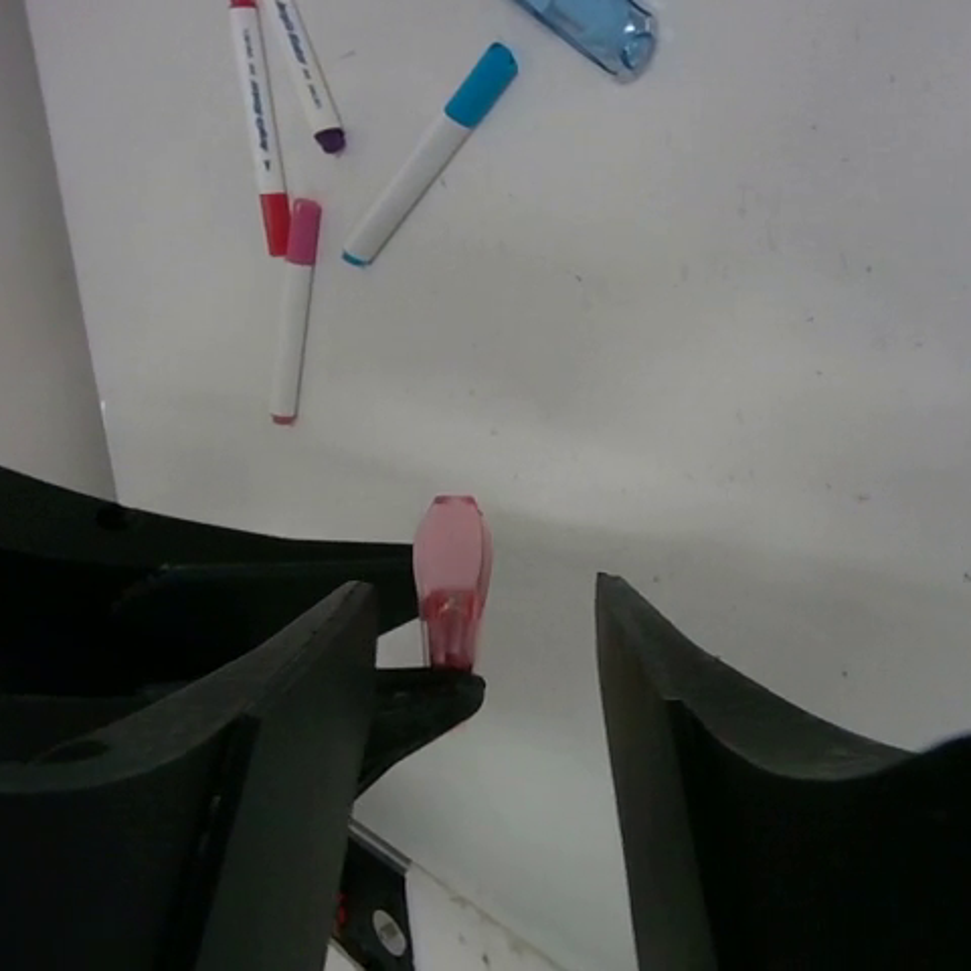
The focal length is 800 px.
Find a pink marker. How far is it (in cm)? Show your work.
Position in the image: (454, 537)
Edges: (417, 583), (488, 583)
Apparent span = 488 − 417 = 71 px
Real span ≈ 1.3 cm
Depth = focal length × real span / apparent span = 800 × 1.3 / 71 = 14.6 cm
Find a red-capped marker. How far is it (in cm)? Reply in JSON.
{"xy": [247, 31], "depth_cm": 38.1}
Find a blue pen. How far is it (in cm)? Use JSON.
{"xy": [494, 71], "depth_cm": 28.1}
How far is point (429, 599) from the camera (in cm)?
15.4
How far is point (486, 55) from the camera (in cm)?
28.1
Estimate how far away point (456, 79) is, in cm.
30.1
